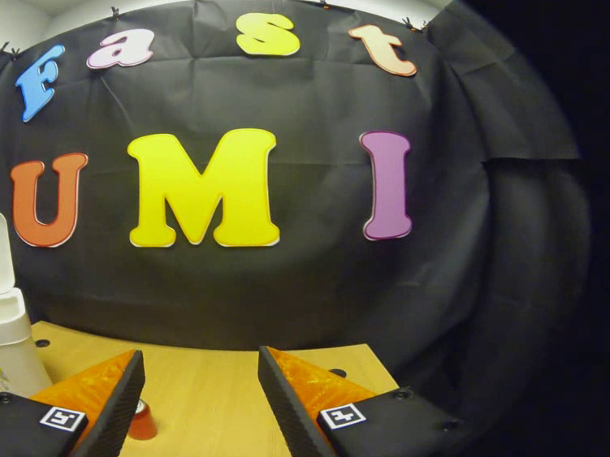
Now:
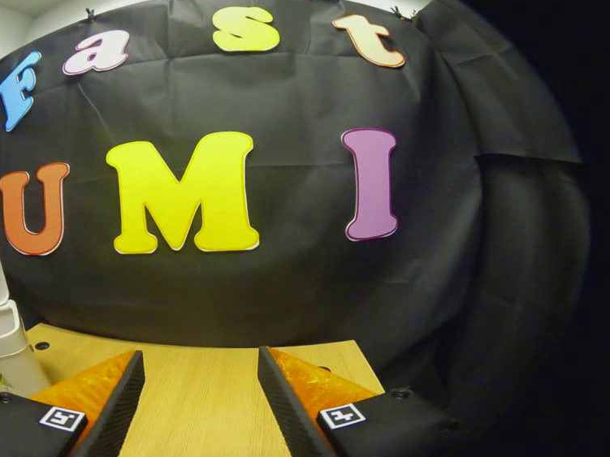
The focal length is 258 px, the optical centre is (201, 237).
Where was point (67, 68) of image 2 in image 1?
[91, 62]
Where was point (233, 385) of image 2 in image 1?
[246, 388]
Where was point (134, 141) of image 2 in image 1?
[157, 134]
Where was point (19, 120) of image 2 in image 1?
[38, 111]
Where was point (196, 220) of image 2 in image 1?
[217, 214]
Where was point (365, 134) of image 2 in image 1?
[382, 136]
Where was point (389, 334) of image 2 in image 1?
[402, 337]
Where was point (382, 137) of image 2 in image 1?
[398, 140]
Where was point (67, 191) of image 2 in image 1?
[83, 182]
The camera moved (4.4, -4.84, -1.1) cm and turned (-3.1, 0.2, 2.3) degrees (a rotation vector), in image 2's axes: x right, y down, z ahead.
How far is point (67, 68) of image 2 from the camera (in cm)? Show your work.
In image 1: (91, 62)
Lens distortion: too large to triangulate
Depth ≈ 59.7 cm
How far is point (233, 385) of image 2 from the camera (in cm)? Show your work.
In image 1: (246, 388)
Lens distortion: too large to triangulate
Depth ≈ 54.3 cm
